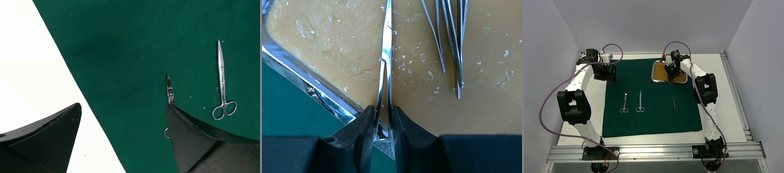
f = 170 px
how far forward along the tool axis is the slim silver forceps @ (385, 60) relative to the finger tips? The slim silver forceps @ (385, 60) lie ahead of the gripper tips, along the gripper axis, by 15 mm.
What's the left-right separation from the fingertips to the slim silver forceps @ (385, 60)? Laterally, the slim silver forceps @ (385, 60) lie away from the gripper tips by 4 mm right.
